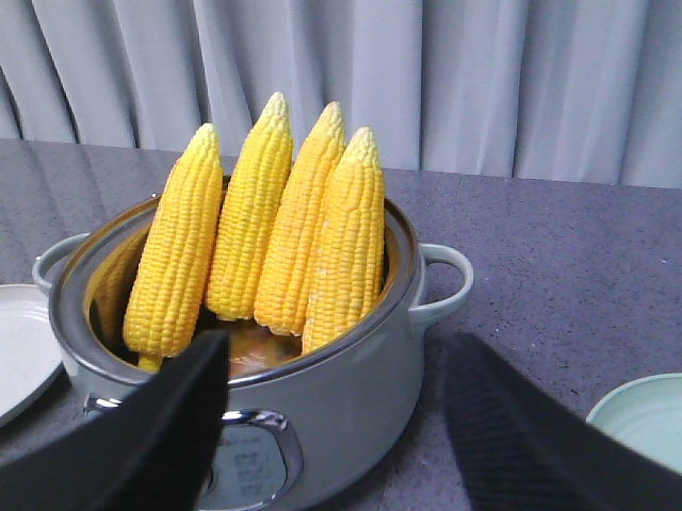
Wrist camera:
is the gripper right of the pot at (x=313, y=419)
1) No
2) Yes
2
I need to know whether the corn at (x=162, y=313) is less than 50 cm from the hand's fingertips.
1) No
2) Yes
2
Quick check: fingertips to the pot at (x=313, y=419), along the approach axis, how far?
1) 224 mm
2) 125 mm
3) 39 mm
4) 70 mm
2
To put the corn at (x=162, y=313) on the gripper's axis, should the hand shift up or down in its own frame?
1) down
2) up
1
